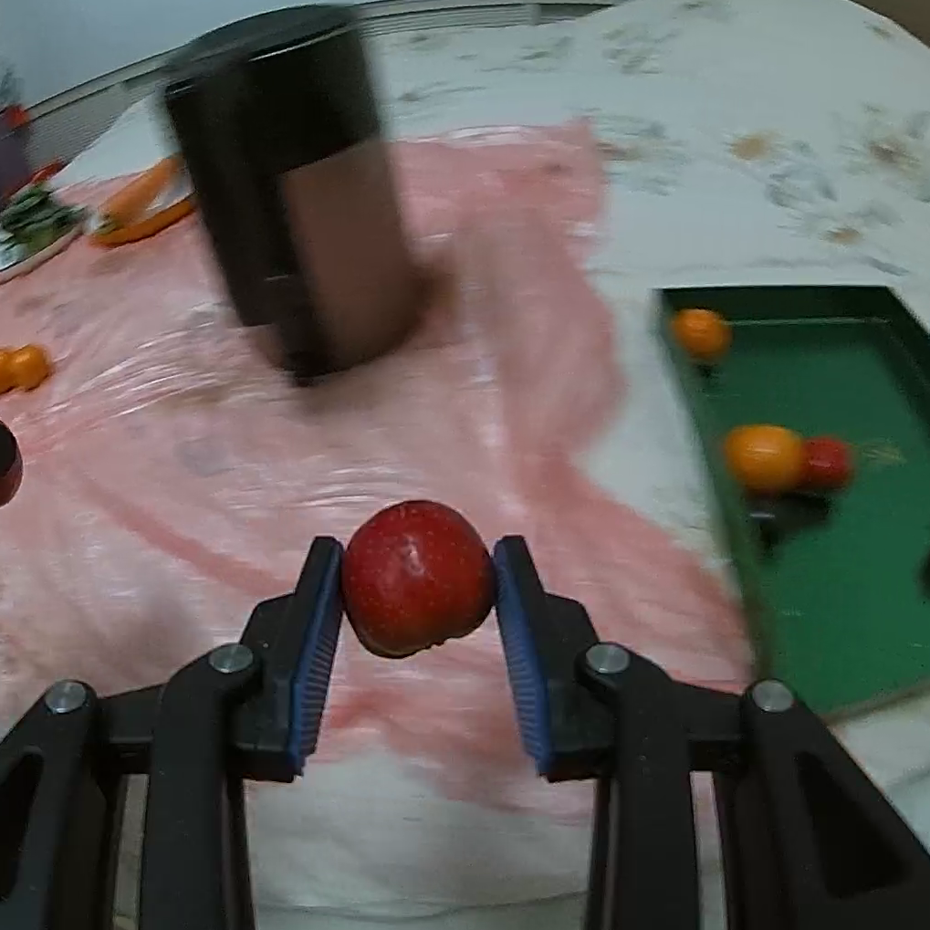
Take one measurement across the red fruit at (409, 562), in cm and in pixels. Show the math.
Physical size ≈ 3.0 cm
Opposite edges: (390, 506), (438, 644)
Size in pixels = √((438 − 390)² + (644 − 506)²) = 146 px
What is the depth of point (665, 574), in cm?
23.3
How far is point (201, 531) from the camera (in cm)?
27.5
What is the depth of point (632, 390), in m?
0.333
